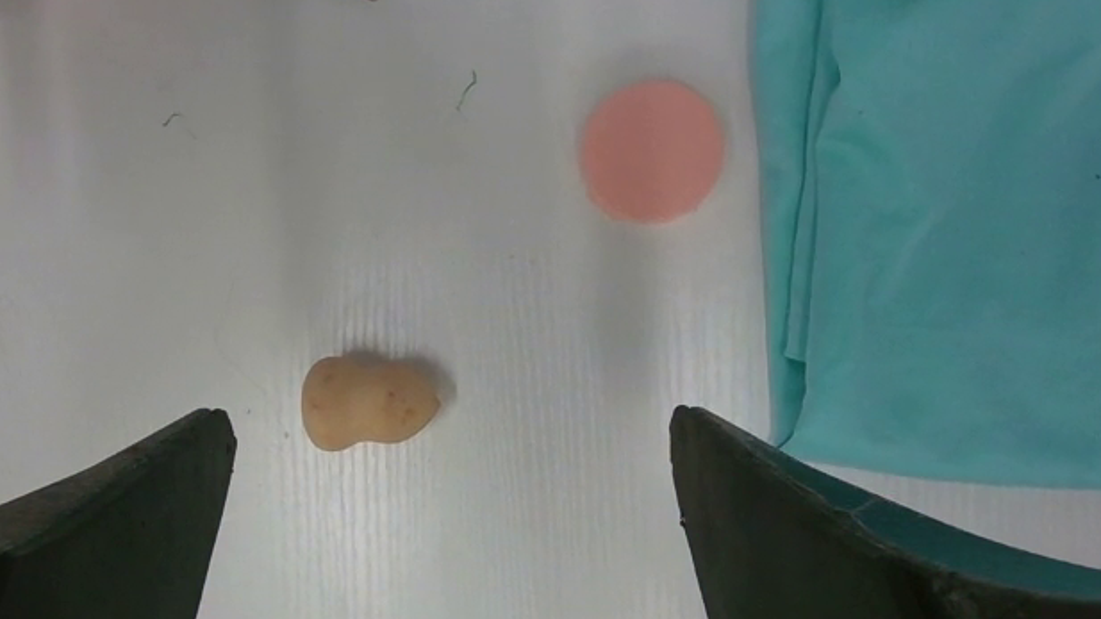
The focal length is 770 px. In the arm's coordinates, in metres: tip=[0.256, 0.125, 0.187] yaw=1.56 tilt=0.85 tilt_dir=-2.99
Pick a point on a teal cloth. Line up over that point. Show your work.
Teal cloth: pixel (984, 38)
Where the gripper would land: (527, 355)
Error right in the image ≈ 0.162 m
Error up in the image ≈ 0.115 m
Image right, in the arm's axes = (cos(yaw), sin(yaw)) = (cos(1.56), sin(1.56)) = (0.011, 1.000)
Image up, in the arm's axes = (-sin(yaw), cos(yaw)) = (-1.000, 0.011)
Move = error right · image right + error up · image up = 0.162 · (0.011, 1.000) + 0.115 · (-1.000, 0.011) = (-0.113, 0.163) m
New position = tip + move = (0.256, 0.125) + (-0.113, 0.163) = (0.143, 0.288) m
Length of the move = √((-0.113)² + 0.163²) = 0.198 m
Lined up before the move (within 0.02 m)? 0.198 ≥ 0.02, so no
